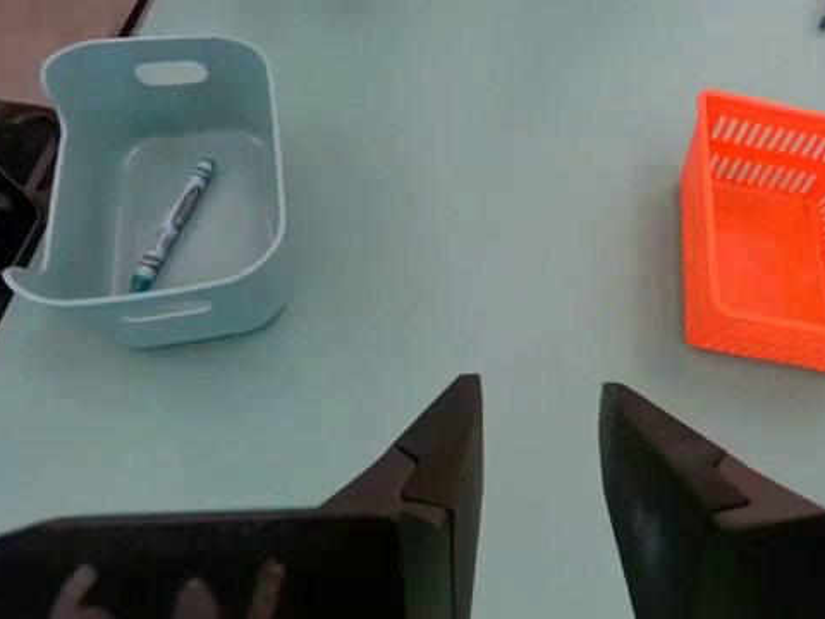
1. Would the gripper have to move left or right to meet the orange slotted plastic basket seen at <808, 282>?
right
2. Along the gripper's forward direction, how far do the fingertips have left to the orange slotted plastic basket seen at <808, 282> in meters? Number only.
0.225
